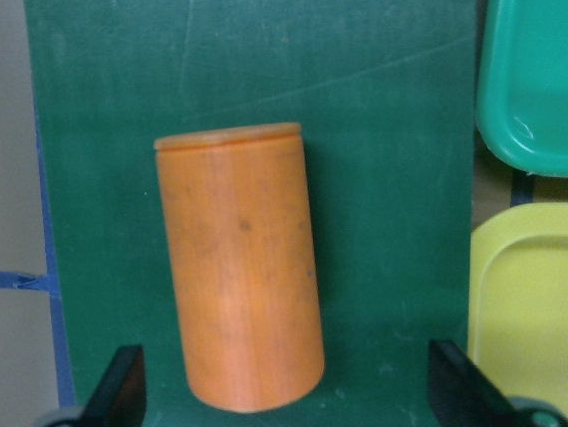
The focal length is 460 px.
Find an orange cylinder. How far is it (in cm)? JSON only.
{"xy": [232, 183], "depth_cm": 12.5}
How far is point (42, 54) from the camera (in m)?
0.163
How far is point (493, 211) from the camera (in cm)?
22.1
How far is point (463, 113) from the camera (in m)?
0.151
